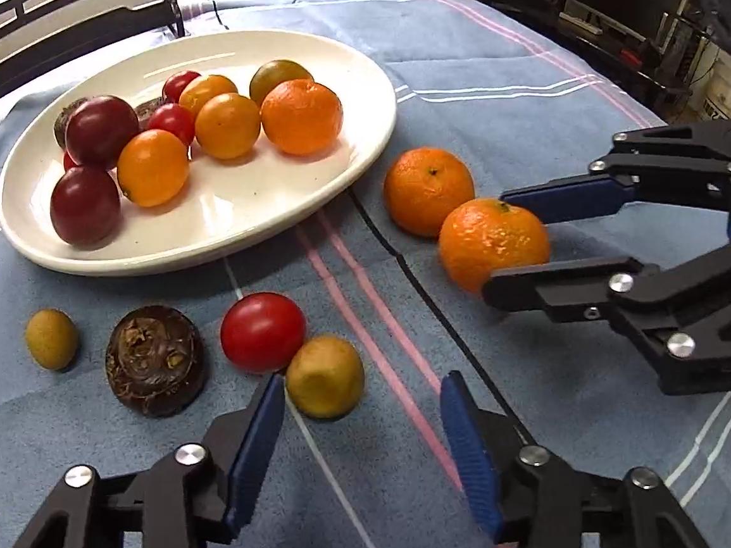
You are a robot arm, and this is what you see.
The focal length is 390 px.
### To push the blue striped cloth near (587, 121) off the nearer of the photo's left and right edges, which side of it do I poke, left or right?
left

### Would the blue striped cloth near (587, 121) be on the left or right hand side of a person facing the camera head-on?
left

